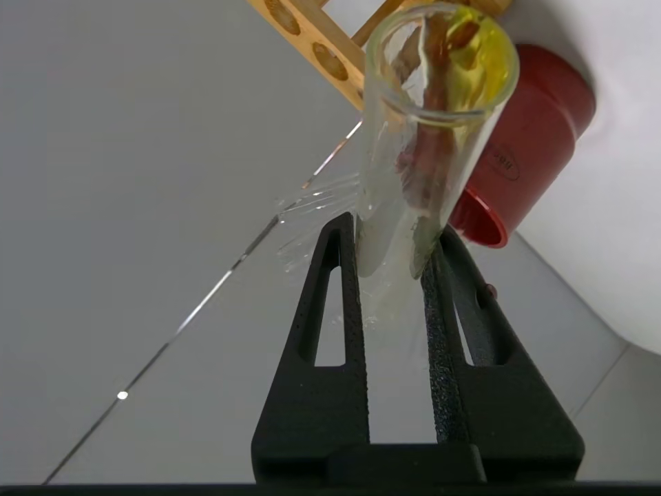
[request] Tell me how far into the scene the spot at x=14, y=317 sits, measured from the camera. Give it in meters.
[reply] 0.396
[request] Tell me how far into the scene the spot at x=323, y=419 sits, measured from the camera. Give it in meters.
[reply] 0.074
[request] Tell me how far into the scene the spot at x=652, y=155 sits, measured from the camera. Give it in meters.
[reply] 0.235
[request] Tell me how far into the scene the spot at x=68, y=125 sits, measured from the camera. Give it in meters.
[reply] 0.385
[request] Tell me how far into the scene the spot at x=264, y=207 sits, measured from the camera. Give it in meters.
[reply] 0.420
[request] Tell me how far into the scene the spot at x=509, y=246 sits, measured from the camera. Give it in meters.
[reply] 0.470
